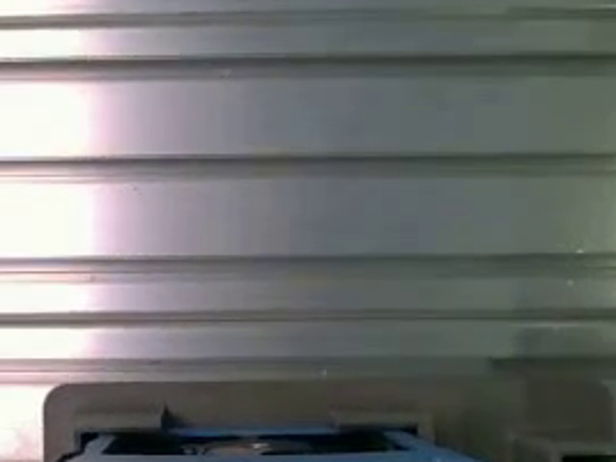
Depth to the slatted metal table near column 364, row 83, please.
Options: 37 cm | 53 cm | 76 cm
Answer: 37 cm
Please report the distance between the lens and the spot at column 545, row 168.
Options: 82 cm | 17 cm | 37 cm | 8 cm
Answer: 37 cm
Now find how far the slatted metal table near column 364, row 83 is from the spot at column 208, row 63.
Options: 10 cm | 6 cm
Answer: 6 cm
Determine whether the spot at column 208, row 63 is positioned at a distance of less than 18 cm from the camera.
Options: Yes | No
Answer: No
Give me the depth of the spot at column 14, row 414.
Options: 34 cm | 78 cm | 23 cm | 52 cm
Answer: 34 cm
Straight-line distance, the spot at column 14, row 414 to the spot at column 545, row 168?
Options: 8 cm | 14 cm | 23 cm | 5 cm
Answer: 23 cm
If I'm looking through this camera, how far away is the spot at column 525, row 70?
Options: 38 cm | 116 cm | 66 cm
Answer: 38 cm
